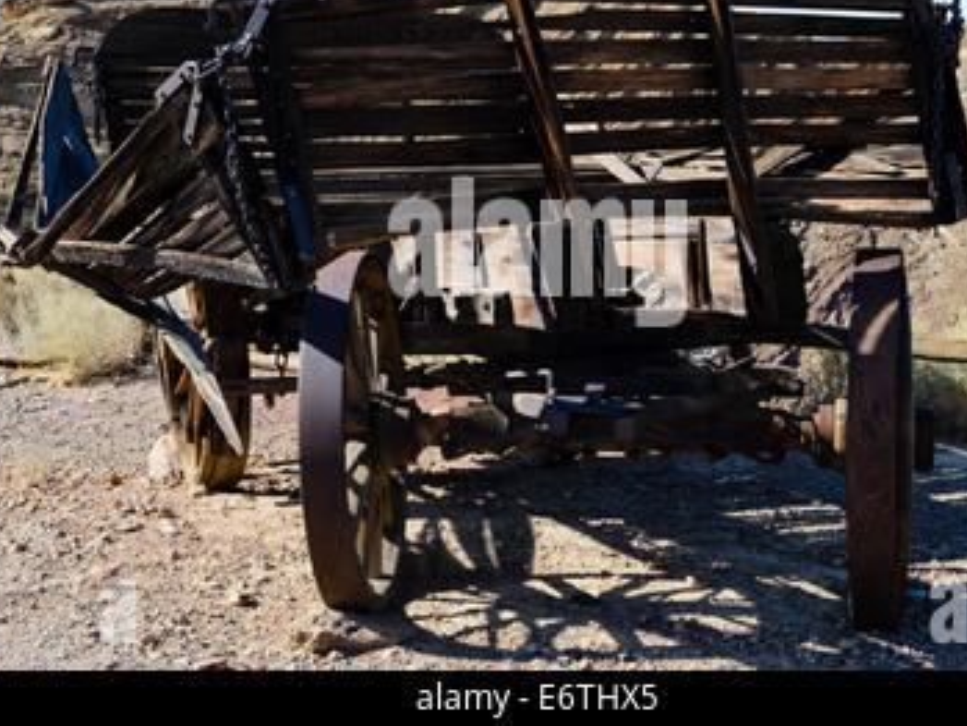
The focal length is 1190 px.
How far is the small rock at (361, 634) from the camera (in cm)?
359.6
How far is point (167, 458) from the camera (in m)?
6.04
